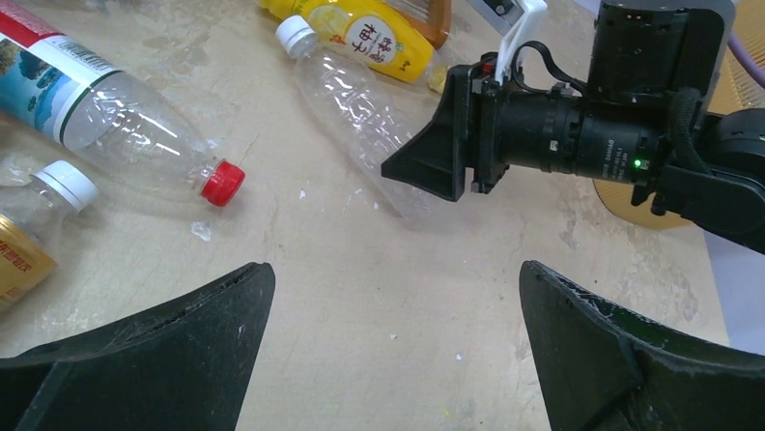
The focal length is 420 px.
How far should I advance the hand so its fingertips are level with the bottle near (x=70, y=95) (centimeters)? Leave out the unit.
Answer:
13.1
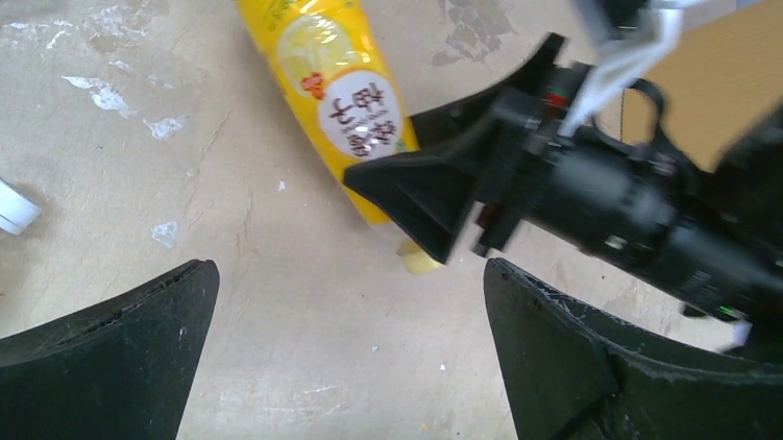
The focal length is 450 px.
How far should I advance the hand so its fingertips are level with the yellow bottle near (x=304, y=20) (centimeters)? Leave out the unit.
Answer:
14.6
